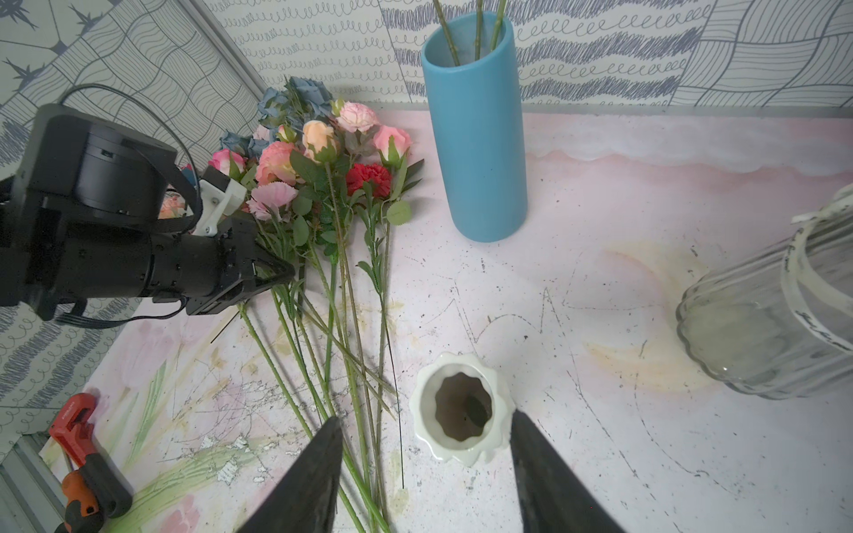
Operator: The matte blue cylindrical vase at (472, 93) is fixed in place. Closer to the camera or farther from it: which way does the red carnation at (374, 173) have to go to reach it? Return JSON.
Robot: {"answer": "closer"}
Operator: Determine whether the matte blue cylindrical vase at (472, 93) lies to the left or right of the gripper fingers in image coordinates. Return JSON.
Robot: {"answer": "right"}
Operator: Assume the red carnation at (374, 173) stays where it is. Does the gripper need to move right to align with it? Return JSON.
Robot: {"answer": false}
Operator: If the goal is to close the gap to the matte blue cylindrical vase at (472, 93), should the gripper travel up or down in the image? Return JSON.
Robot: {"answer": "up"}
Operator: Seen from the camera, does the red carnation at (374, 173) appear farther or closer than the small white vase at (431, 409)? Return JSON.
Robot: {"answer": "farther"}
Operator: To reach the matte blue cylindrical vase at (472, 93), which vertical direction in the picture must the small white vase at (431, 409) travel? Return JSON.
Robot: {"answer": "up"}
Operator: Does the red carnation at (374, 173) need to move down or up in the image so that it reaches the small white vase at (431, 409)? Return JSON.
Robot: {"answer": "down"}
